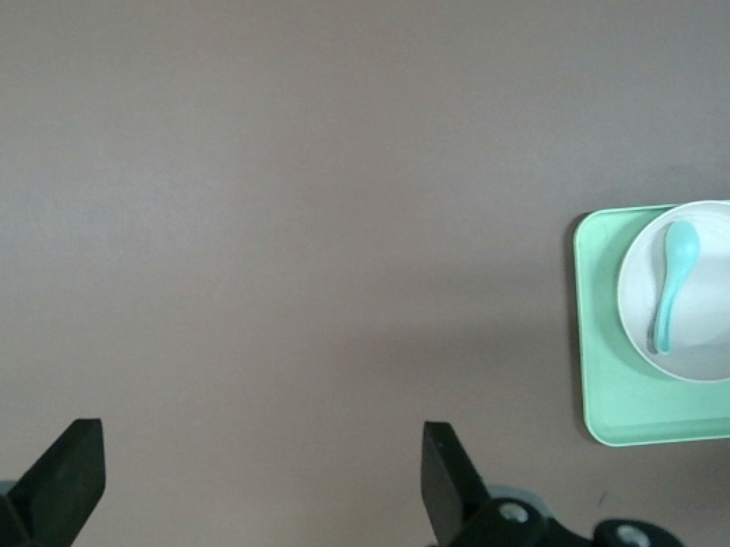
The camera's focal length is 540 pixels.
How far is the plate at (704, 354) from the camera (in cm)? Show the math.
Physical size ≈ 19.1 cm
Opposite edges: (678, 206), (678, 378)
Size in the image = 378 - 206 = 172 px
Depth = focal length · physical size / size in the image = 540 · 19.1 / 172 = 60.0 cm
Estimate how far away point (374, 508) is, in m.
0.610
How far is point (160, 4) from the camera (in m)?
0.596
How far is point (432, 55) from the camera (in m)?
0.599
